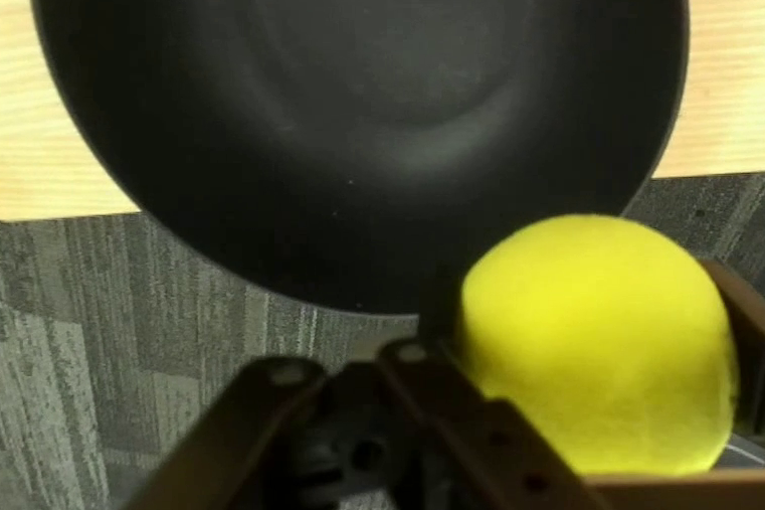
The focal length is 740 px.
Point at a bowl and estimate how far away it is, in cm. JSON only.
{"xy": [388, 32], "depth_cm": 25.4}
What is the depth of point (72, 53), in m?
0.205
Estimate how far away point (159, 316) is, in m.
1.516
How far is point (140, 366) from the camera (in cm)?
162.0
